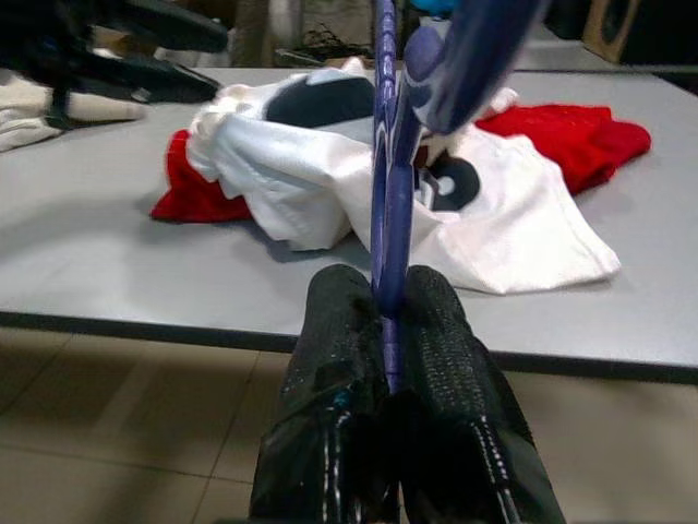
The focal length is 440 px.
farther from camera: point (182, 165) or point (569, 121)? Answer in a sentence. Seen from the camera, of point (182, 165) and point (569, 121) the further one is point (569, 121).
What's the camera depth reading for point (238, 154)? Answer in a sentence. Point (238, 154) appears at a camera distance of 284 mm.
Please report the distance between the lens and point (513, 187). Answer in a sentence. Along the camera's viewing axis, point (513, 187) is 347 mm out.
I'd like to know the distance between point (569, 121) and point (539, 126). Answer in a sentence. The direct distance between point (569, 121) and point (539, 126) works out to 55 mm.
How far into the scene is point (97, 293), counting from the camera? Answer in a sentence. Point (97, 293) appears at a camera distance of 299 mm.
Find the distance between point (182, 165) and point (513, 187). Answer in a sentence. Taking depth into account, point (182, 165) and point (513, 187) are 273 mm apart.
